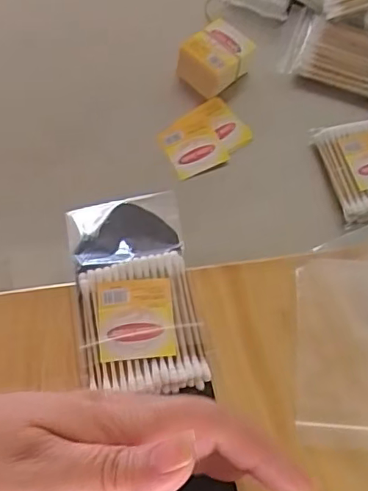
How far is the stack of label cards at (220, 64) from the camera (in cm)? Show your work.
Opposite edges: (237, 29), (191, 87)
Real span ≈ 5.7 cm
Apparent span = √((237 − 191)² + (87 − 29)²) = 74 px
Focal length ≈ 550 px
Depth = focal length × real span / apparent span = 550 × 5.7 / 74 = 42.4 cm
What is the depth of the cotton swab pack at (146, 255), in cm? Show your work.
Opposite edges: (114, 200), (149, 391)
Real span ≈ 10.8 cm
Apparent span = √((149 − 114)² + (391 − 200)²) = 194 px
Depth = focal length × real span / apparent span = 550 × 10.8 / 194 = 30.6 cm
